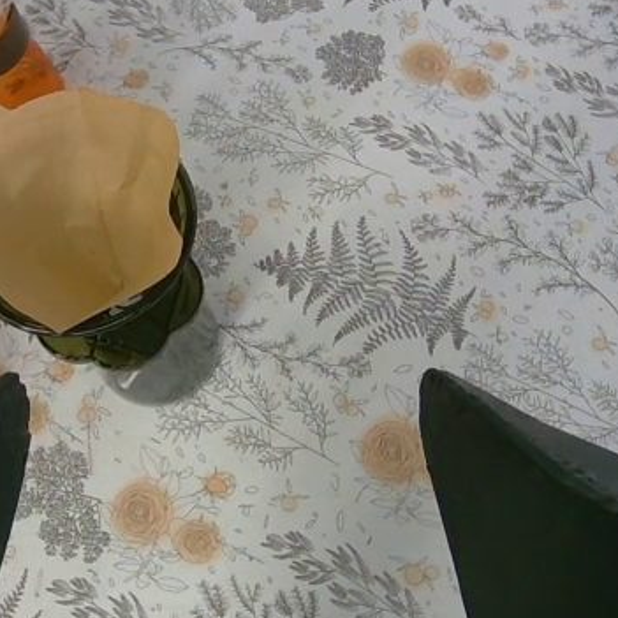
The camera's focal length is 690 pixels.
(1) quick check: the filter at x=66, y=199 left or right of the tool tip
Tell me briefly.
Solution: With the gripper as reference, the filter at x=66, y=199 sits to the left.
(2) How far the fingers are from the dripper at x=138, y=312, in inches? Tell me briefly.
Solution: The distance from the fingertips to the dripper at x=138, y=312 is 5.5 in.
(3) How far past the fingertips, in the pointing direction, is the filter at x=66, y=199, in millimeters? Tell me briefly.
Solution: The approach depth from the fingertips to the filter at x=66, y=199 is about 170 mm.
